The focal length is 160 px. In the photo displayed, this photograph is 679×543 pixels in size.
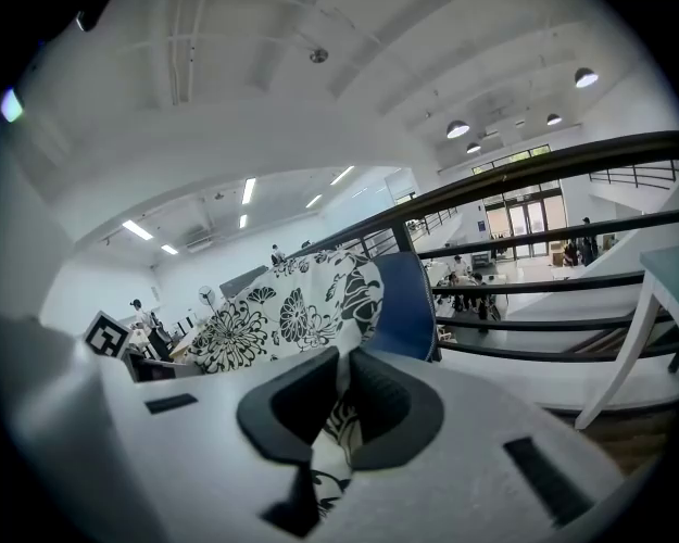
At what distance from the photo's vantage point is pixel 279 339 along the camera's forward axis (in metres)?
0.234

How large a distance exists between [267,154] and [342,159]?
1.288m

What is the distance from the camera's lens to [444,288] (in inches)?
24.96

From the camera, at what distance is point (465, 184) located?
41.6cm

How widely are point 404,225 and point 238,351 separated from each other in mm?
708

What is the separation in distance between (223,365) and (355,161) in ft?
10.750

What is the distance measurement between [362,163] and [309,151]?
1152 millimetres

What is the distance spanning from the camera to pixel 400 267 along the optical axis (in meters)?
0.707

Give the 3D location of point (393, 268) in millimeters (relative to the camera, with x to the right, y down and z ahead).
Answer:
(253, -12, 742)

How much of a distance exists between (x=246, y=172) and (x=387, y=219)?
6.219 feet

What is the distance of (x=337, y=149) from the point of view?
241.1 centimetres

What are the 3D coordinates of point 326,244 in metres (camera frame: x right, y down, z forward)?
(-0.093, -0.189, 1.152)

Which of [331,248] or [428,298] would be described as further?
[331,248]

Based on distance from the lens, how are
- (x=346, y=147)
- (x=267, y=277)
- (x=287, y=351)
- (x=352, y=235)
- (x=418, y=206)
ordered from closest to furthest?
(x=287, y=351) < (x=267, y=277) < (x=418, y=206) < (x=352, y=235) < (x=346, y=147)

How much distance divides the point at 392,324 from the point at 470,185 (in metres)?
0.690

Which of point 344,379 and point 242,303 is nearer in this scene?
point 344,379

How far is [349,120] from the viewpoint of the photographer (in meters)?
2.551

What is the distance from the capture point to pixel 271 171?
6.172ft

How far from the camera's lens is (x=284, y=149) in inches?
74.51

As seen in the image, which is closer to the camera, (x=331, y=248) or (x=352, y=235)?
(x=352, y=235)

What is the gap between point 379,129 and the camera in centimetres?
299.6

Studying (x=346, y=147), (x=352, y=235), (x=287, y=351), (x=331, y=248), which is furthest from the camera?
(x=346, y=147)

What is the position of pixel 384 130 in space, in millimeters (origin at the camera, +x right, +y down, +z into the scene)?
(1034, -3330, 3076)
